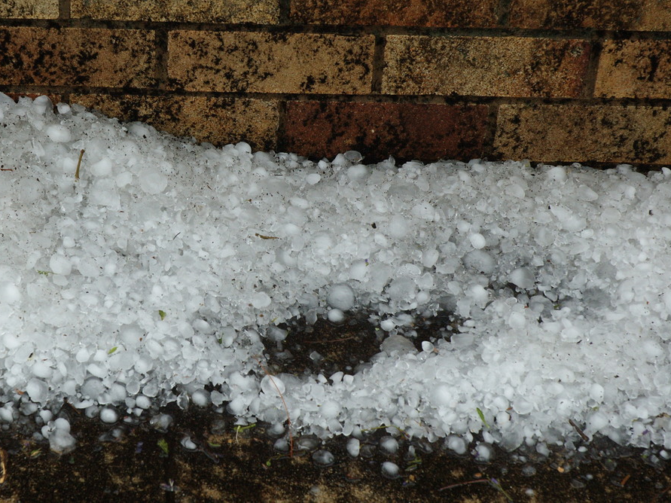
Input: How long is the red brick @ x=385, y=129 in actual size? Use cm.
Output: I'd say 22.7 cm.
